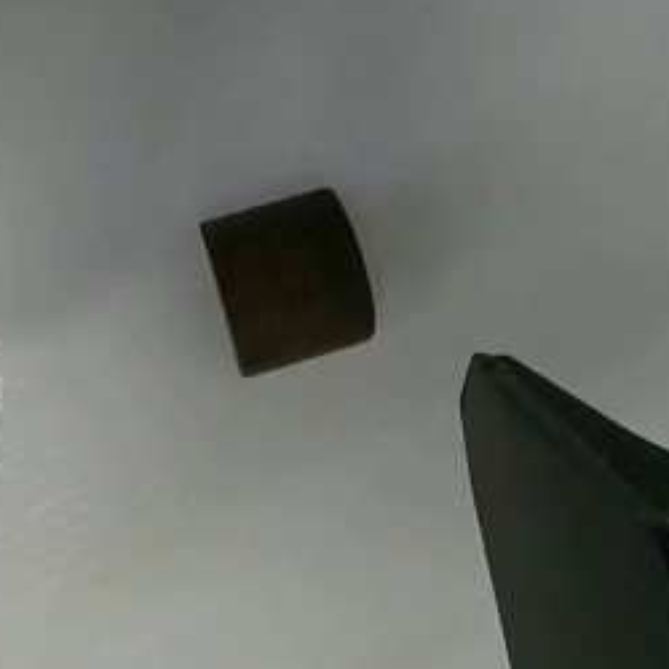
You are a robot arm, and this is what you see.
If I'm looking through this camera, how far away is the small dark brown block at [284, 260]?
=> The camera is 0.215 meters from the small dark brown block at [284, 260].
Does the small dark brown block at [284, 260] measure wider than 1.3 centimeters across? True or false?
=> true
